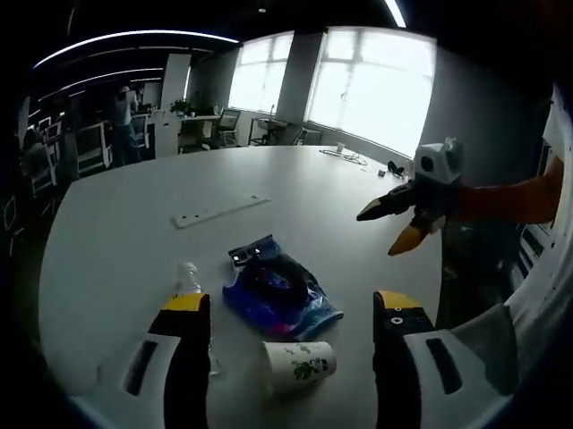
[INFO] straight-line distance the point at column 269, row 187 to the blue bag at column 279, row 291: 0.463 metres
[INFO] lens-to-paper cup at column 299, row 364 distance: 0.156 metres
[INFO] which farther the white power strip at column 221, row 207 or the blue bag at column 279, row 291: the white power strip
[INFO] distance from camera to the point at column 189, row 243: 0.352 metres
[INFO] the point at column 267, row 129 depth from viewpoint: 2.913 metres
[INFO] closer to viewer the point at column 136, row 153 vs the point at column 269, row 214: the point at column 269, row 214
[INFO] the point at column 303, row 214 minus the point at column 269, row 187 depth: -0.121 metres
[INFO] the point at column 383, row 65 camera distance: 1.703 metres
